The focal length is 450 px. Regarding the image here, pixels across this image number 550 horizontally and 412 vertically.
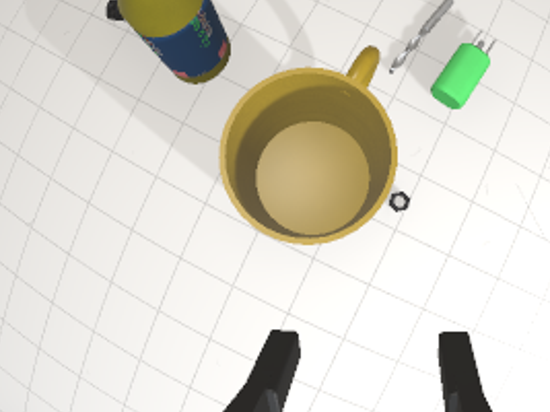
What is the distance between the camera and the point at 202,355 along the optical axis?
1.021ft

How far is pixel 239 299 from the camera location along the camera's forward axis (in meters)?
0.310

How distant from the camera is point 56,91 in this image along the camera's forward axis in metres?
0.335

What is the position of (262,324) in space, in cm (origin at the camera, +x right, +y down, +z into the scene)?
(-1.1, 8.2, 30.8)

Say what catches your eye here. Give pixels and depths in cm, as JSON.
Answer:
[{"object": "mug", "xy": [310, 153], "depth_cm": 30.5}, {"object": "bottle", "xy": [165, 3], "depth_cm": 21.1}, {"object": "charger", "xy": [462, 75], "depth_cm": 27.5}]

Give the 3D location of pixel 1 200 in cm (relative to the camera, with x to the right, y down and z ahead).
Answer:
(-23.7, -0.2, 33.6)

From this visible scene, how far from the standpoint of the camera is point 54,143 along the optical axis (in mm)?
332

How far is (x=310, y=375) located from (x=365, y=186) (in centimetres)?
14.0

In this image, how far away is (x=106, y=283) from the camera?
32.2 cm

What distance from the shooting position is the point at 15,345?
1.082ft

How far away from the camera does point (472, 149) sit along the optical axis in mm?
297

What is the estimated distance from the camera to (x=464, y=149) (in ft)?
0.976
